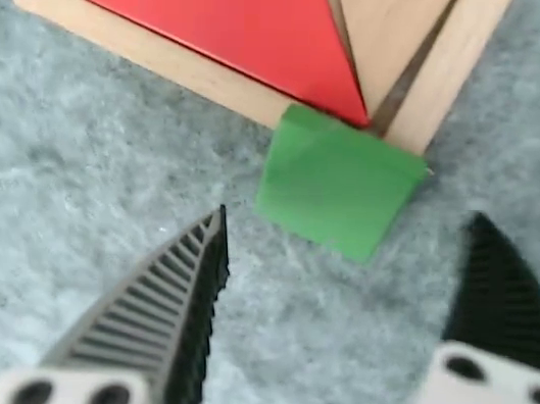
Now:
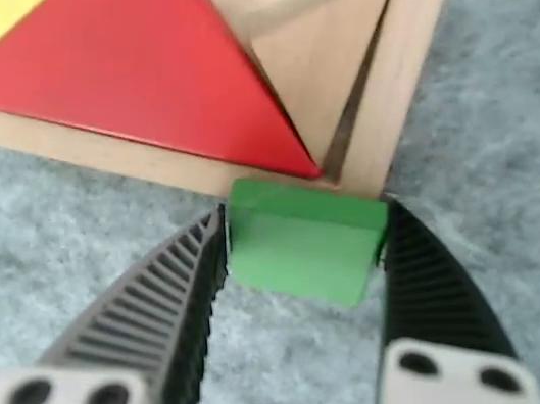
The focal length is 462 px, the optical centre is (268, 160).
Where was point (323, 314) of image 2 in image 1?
[332, 276]
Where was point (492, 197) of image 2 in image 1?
[522, 192]
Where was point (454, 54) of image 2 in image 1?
[518, 42]
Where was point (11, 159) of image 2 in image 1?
[86, 58]
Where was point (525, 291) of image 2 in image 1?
hidden
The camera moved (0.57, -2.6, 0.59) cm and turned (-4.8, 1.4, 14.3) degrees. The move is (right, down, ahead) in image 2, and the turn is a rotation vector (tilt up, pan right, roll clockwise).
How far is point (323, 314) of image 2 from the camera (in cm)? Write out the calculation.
Match in image 1: (332, 276)
Lens distortion: small
Without the rotation = (332, 276) rotated by (4.8, -1.4, -14.3) degrees = (341, 218)
Parallax in y = 218 − 314 = -96 px
Pixels from centre = 218 − 160 = 58 px
Depth = (focal length × move down − pixels from centre × move ahead) / parallax = (462 × (-2.6) − 58 × 0.59) / (-96) = (-1201.2 − 34.22) / (-96) = -1235.42 / (-96) = 12.9 cm
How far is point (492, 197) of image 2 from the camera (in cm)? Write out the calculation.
Match in image 1: (522, 192)
Lens distortion: small
Without the rotation = (522, 192) rotated by (4.8, -1.4, -14.3) degrees = (504, 92)
Parallax in y = 92 − 197 = -105 px
Pixels from centre = 92 − 160 = -68 px
Depth = (focal length × move down − pixels from centre × move ahead) / parallax = (462 × (-2.6) − (-68) × 0.59) / (-105) = (-1201.2 − (-40.12)) / (-105) = -1161.08 / (-105) = 11.1 cm
